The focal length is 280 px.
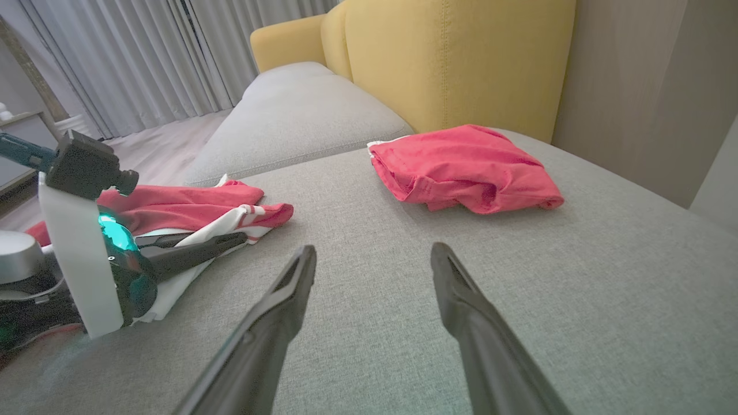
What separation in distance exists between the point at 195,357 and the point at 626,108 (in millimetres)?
760

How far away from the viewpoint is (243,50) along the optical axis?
10.088ft

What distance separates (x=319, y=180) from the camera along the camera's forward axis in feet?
1.217

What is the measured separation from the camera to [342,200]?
12.37 inches

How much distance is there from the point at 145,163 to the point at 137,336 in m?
2.399

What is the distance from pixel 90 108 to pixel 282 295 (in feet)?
14.520

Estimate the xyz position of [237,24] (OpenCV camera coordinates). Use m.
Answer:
(-1.401, -2.184, 2.941)

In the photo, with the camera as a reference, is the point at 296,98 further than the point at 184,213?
Yes

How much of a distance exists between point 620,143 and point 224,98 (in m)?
3.738

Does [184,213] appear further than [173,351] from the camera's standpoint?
Yes

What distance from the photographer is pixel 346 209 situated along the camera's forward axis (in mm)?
299

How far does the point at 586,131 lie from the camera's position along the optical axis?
1.992 feet

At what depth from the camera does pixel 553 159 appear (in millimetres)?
355

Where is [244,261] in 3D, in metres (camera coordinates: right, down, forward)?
(-0.112, 0.028, 0.253)

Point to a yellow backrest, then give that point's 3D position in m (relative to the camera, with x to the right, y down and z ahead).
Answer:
(450, 57), at (0.154, -0.328, 0.534)

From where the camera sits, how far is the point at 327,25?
1.900 metres

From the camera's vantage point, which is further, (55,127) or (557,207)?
(55,127)

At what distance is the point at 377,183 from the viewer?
33.7cm
